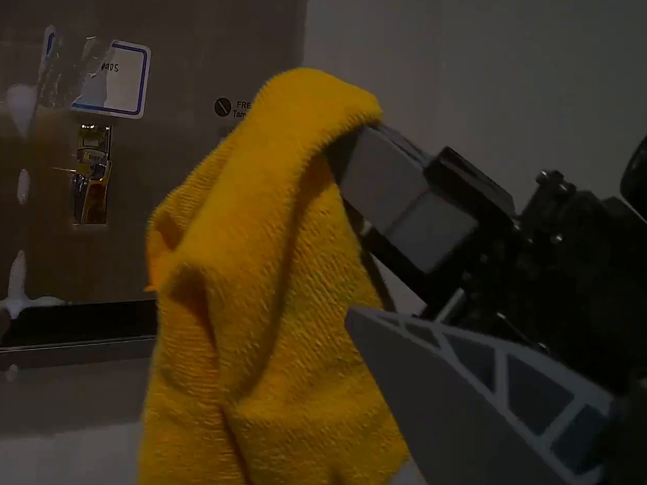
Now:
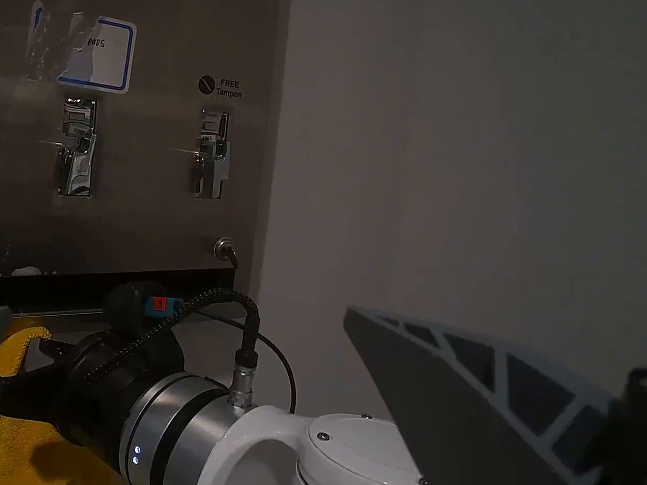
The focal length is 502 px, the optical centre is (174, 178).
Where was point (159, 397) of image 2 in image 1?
moved
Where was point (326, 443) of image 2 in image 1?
hidden
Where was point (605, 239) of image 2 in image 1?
hidden
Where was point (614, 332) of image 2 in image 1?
hidden
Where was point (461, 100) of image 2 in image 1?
[480, 113]
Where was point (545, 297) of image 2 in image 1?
hidden
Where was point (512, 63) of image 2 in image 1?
[531, 75]
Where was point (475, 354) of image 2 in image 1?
on the gripper
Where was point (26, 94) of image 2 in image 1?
[39, 118]
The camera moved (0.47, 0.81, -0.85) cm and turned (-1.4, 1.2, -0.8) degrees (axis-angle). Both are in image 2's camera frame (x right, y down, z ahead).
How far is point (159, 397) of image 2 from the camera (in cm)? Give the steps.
In image 1: it moved, so can't triangulate
Estimated depth ≈ 27.1 cm
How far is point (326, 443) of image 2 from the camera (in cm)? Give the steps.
In image 1: hidden, so can't triangulate
Estimated depth ≈ 20.2 cm
